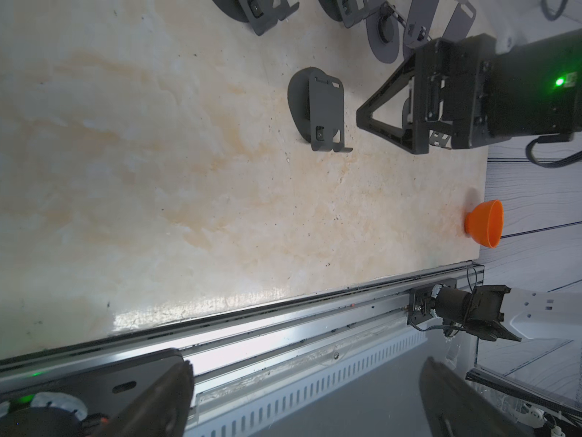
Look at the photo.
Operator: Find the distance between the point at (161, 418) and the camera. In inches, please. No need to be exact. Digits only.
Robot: 3
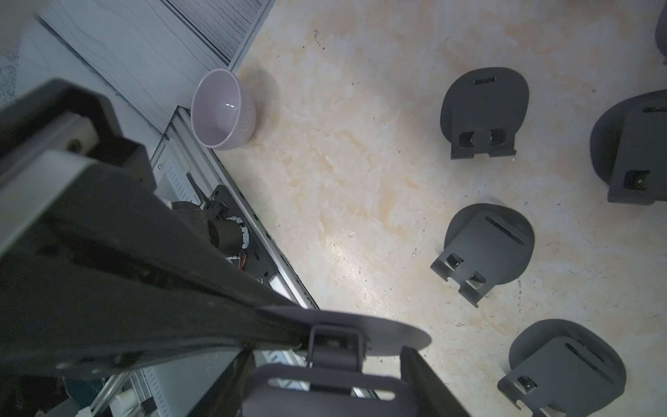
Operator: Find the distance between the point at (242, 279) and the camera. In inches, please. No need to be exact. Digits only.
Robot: 3
